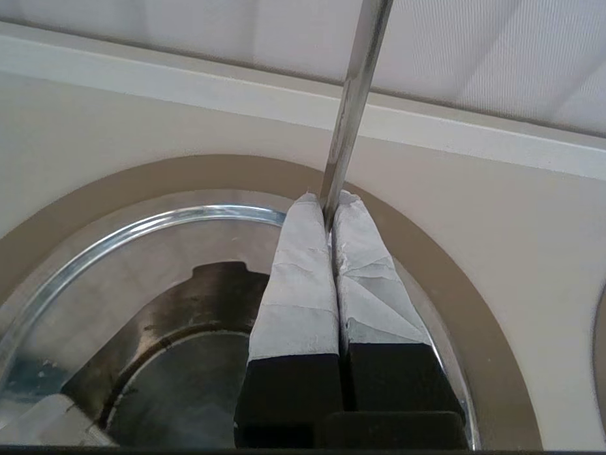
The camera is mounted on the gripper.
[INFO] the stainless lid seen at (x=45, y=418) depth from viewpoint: 18.4 centimeters
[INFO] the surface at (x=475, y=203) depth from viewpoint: 31.4 centimeters
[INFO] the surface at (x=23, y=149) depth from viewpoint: 25.9 centimeters
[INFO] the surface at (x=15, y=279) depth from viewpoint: 21.3 centimeters
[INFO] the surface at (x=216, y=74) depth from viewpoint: 29.8 centimeters
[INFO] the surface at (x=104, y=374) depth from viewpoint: 20.4 centimeters
